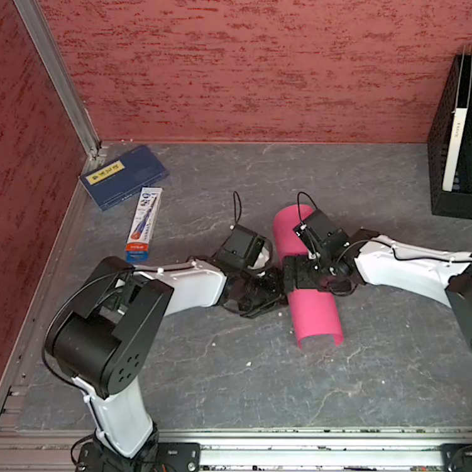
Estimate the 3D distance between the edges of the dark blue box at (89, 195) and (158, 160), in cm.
18.7
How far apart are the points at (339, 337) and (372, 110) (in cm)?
58.9
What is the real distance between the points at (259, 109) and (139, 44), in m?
0.321
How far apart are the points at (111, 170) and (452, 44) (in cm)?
87.7
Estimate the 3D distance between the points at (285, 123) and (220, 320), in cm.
54.1
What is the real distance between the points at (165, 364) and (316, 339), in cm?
29.3
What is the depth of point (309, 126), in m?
1.223
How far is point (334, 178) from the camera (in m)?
1.159
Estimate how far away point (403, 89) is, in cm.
112.3
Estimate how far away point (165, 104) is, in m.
1.167
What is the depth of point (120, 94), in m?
1.153
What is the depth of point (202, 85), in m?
1.128
